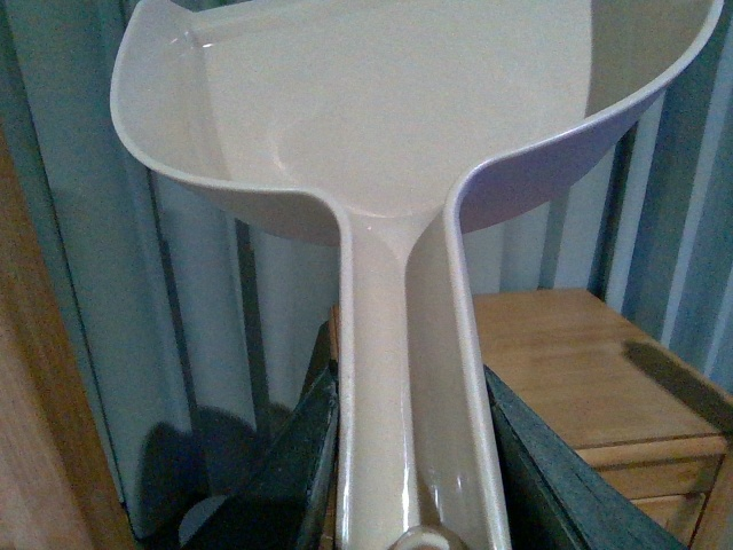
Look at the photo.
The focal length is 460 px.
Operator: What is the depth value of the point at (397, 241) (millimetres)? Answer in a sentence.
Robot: The camera is separated from the point at (397, 241) by 120mm.
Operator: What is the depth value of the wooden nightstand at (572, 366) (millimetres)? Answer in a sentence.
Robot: The camera is separated from the wooden nightstand at (572, 366) by 648mm.
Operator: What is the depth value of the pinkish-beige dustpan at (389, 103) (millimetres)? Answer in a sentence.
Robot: The camera is separated from the pinkish-beige dustpan at (389, 103) by 203mm.
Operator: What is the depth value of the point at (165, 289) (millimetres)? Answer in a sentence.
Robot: The camera is separated from the point at (165, 289) by 808mm.
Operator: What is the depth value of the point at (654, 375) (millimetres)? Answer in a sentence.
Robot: The camera is separated from the point at (654, 375) by 621mm.
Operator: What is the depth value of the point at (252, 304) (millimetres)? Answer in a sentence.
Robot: The camera is separated from the point at (252, 304) by 800mm.
